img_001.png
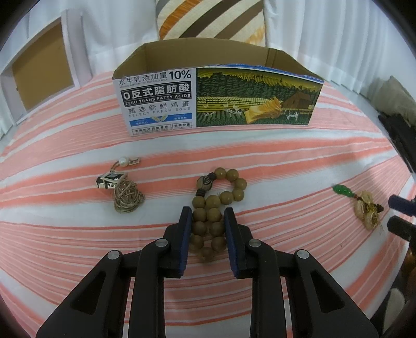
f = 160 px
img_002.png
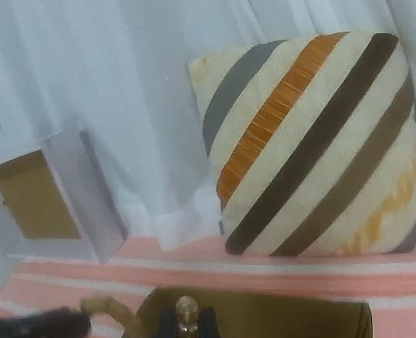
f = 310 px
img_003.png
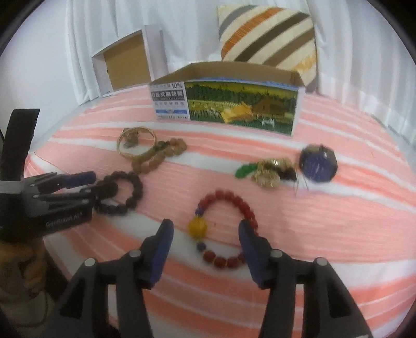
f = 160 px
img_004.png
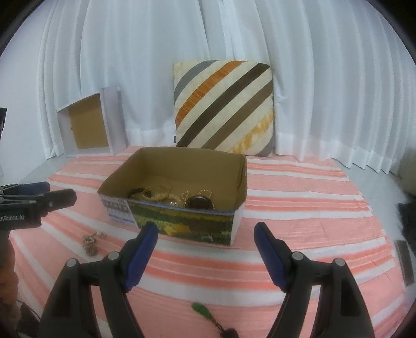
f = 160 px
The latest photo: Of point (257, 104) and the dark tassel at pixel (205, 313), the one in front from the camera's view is the dark tassel at pixel (205, 313).
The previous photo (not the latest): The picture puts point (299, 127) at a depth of 0.253 m.
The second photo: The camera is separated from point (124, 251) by 0.685 m.
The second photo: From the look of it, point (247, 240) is 0.559 m from the camera.
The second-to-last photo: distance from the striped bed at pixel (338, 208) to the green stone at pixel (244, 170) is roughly 0.122 m
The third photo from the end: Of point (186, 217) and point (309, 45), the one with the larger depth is point (186, 217).
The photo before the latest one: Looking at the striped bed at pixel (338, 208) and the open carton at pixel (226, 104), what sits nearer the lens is the striped bed.
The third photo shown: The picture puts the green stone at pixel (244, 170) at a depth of 0.180 m.
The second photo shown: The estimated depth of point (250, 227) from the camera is 0.548 m.
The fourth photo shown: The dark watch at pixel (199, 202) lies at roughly 0.303 m from the camera.
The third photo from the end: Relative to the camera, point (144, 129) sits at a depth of 0.581 m.
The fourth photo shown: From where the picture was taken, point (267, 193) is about 0.389 m away.
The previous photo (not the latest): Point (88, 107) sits 0.614 m from the camera.
